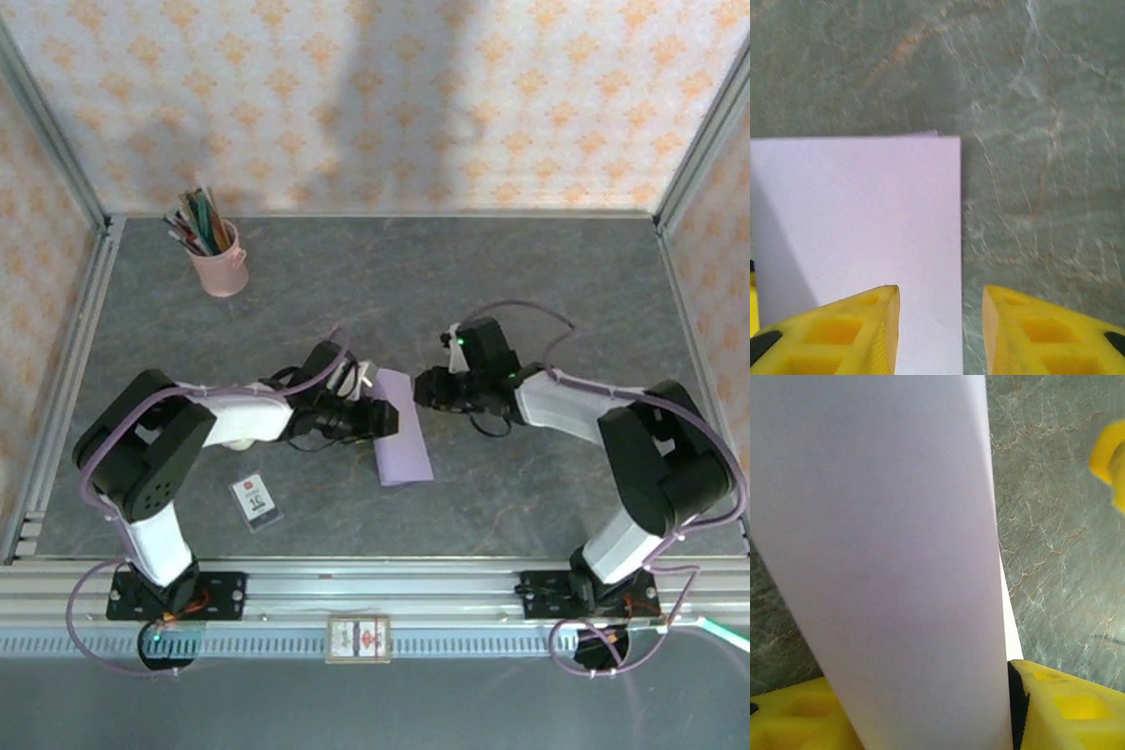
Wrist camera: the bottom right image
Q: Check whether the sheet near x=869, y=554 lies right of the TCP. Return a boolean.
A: false
